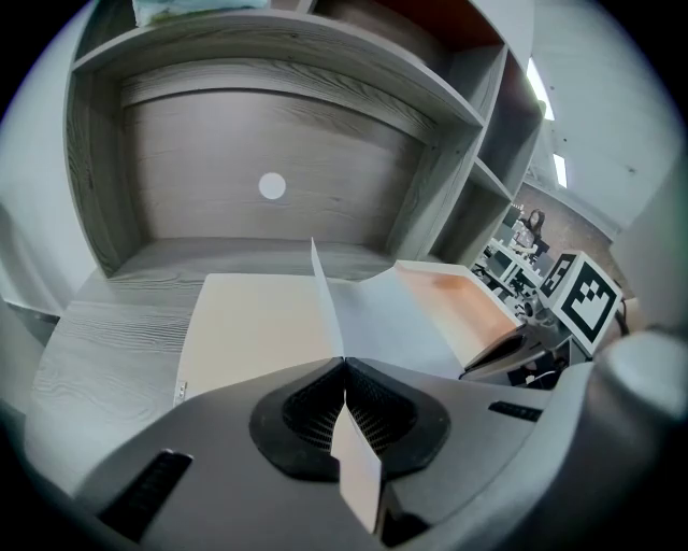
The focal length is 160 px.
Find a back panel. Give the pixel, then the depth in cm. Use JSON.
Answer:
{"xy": [269, 141], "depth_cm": 21.5}

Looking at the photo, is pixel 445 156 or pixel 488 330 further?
pixel 488 330

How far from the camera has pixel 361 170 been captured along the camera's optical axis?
0.974 ft

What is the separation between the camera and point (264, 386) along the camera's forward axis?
0.063 metres

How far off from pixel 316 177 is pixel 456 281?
375 mm

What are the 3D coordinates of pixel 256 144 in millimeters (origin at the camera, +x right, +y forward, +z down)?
(-148, 212, -228)

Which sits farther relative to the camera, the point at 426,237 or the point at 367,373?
the point at 426,237

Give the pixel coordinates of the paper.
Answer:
[376, 313]

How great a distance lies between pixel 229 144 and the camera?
194mm

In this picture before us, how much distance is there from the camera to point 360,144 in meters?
0.261

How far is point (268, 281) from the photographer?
21.9 centimetres

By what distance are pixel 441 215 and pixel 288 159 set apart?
30.4 cm

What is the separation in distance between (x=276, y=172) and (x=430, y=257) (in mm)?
494

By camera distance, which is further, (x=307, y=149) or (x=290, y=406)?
(x=307, y=149)

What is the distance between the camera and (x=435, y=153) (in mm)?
262

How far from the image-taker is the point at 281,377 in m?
0.076

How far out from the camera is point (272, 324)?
0.176 meters

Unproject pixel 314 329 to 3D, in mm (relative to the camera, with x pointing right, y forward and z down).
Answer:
(-34, 190, 63)

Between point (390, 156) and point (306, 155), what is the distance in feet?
0.570
